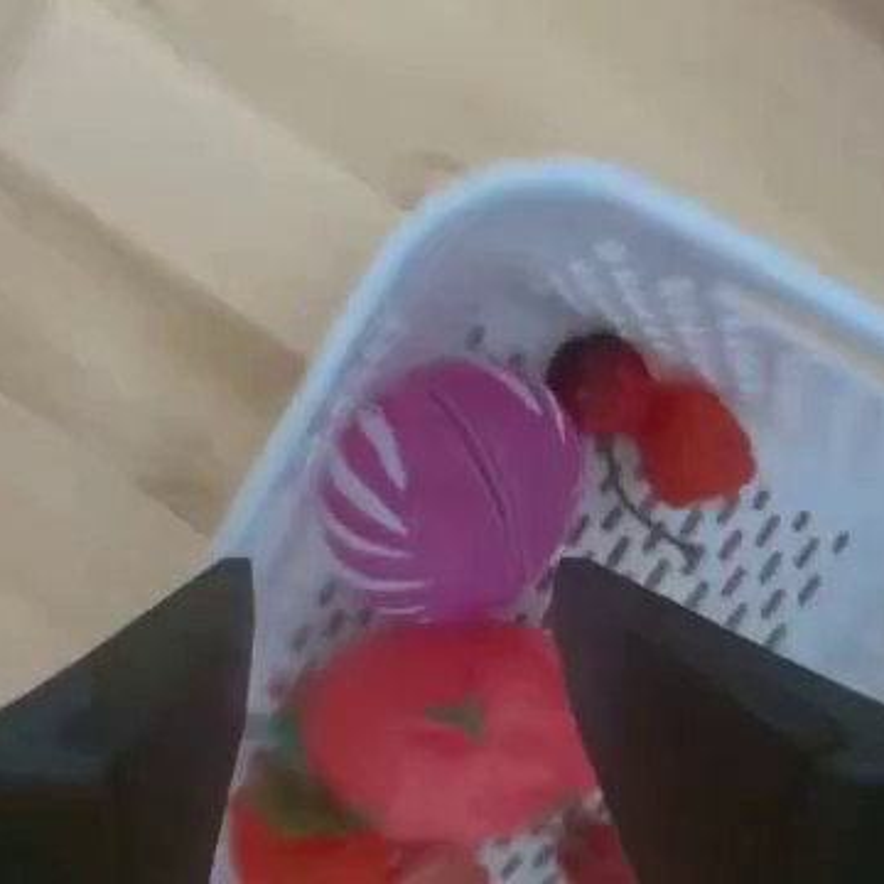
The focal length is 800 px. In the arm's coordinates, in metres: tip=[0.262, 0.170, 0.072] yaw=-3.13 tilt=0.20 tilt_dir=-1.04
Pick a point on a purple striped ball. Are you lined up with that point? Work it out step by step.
Purple striped ball: at (457, 457)
Where the gripper would land: (418, 505)
Gap right in the image ≈ 0.007 m
Gap up in the image ≈ 0.009 m
Image right, in the arm's axes = (cos(yaw), sin(yaw)) = (cos(-3.13), sin(-3.13)) = (-1.000, -0.012)
Image up, in the arm's axes = (-sin(yaw), cos(yaw)) = (0.012, -1.000)
Move = gap right × image right + gap up × image up = 0.007 × (-1.000, -0.012) + 0.009 × (0.012, -1.000) = (-0.007, -0.009) m
Target = tip + move = (0.262, 0.170) + (-0.007, -0.009) = (0.255, 0.161) m
Length of the move = √((-0.007)² + (-0.009)²) = 0.011 m
Lined up (within 0.02 m)? 0.011 < 0.02, so yes
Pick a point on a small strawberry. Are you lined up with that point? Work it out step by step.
Small strawberry: at (600, 376)
Where the gripper would land: (418, 505)
Gap right in the image ≈ 0.039 m
Gap up in the image ≈ 0.022 m
Image right, in the arm's axes = (cos(yaw), sin(yaw)) = (cos(-3.13), sin(-3.13)) = (-1.000, -0.012)
Image up, in the arm's axes = (-sin(yaw), cos(yaw)) = (0.012, -1.000)
Move = gap right × image right + gap up × image up = 0.039 × (-1.000, -0.012) + 0.022 × (0.012, -1.000) = (-0.039, -0.022) m
Target = tip + move = (0.262, 0.170) + (-0.039, -0.022) = (0.223, 0.148) m
Length of the move = √((-0.039)² + (-0.022)²) = 0.045 m
Lined up (within 0.02 m)? 0.045 ≥ 0.02, so no
